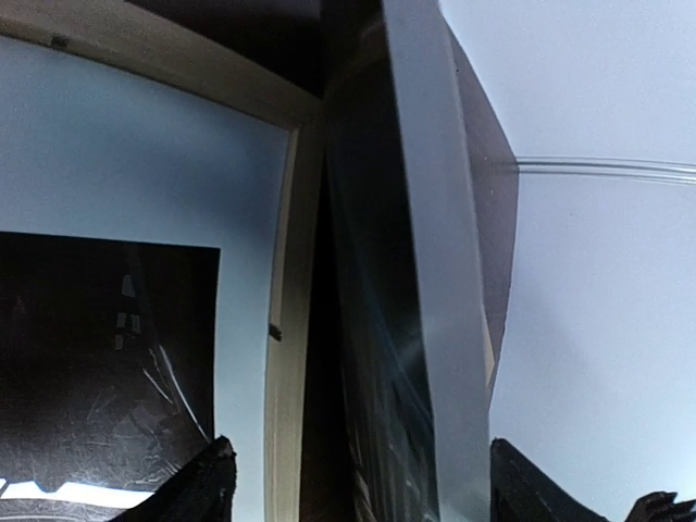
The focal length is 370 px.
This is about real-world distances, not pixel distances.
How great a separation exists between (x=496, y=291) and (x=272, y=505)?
50.1 cm

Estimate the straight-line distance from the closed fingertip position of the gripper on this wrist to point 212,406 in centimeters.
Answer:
6.3

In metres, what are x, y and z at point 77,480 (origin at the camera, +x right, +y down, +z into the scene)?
(-0.091, 0.068, 0.082)

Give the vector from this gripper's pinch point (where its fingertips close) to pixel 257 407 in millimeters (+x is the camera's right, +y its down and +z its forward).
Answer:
(-42, 2, 46)

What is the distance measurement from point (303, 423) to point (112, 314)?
10.6cm

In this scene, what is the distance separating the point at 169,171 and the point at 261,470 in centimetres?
12.8

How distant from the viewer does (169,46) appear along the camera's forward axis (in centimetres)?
9.0

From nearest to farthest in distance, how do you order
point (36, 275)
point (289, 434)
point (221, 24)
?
point (36, 275)
point (221, 24)
point (289, 434)

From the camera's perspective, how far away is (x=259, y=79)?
12.0cm

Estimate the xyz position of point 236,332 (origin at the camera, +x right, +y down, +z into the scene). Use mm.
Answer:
(-45, 22, 131)

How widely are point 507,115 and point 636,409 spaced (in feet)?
1.99

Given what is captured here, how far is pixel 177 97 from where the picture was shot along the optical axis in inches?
4.02

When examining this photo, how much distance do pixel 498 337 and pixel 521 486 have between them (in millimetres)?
601

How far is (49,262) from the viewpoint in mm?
78

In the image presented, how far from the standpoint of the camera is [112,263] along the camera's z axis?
94 mm

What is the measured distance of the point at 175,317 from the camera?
0.11 metres

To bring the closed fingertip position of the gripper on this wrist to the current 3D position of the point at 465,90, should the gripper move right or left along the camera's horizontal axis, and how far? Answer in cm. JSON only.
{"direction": "right", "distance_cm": 12.7}

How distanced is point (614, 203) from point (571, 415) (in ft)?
1.44

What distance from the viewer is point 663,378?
516 millimetres

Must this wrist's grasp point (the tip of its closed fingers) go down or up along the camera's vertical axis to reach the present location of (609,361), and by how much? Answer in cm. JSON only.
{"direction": "down", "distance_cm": 12.1}

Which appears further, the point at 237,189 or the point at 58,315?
the point at 237,189

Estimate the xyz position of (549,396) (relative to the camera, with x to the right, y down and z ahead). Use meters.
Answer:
(0.386, 0.249, 0.638)

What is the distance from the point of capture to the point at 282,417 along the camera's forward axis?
0.15 meters

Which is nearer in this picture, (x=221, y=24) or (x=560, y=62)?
(x=221, y=24)

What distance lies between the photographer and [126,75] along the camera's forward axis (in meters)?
0.09

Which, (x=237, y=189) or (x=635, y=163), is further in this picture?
(x=635, y=163)

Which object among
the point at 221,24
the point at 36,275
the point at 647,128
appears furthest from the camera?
the point at 647,128
